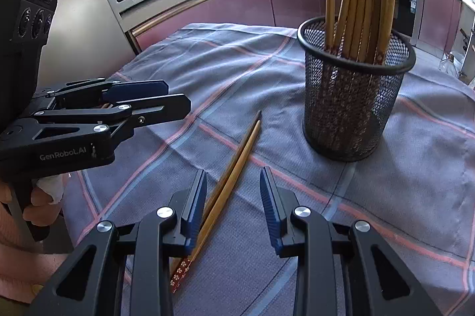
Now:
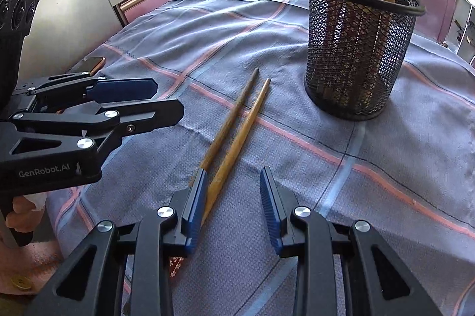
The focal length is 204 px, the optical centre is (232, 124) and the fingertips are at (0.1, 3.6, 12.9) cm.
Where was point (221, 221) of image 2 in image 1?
[224, 248]
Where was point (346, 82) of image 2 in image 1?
[338, 129]
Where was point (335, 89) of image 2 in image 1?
[328, 135]
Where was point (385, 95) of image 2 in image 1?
[377, 136]
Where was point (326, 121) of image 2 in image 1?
[319, 164]
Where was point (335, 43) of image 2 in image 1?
[329, 94]
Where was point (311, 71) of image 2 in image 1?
[308, 117]
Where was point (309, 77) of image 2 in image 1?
[306, 122]
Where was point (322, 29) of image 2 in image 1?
[317, 83]
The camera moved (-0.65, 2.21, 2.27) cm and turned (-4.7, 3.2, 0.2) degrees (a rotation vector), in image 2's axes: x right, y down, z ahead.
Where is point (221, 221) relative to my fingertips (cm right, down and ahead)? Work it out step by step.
Match in image 1: (224, 248)
Lens distortion: too large to triangulate
Estimated depth ≈ 11.5 cm
Right of the camera ≈ -0.7 cm
Down from the camera ≈ 5.9 cm
From the fingertips = (right, down, depth) - fingertips = (-0.7, 5.9, 11.5) - (0.1, 3.6, 12.9) = (-0.8, 2.3, -1.4) cm
If I closed now, would that point be between the fingertips? no
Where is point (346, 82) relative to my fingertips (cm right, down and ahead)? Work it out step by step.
Match in image 1: (338, 129)
Lens distortion: too large to triangulate
Estimated depth ≈ 12.5 cm
Right of the camera ≈ 8.0 cm
Down from the camera ≈ -3.0 cm
From the fingertips = (right, down, depth) - fingertips = (8.0, -3.0, 12.5) - (0.1, 3.6, 12.9) = (7.9, -6.6, -0.4) cm
If I closed now, would that point be between the fingertips? no
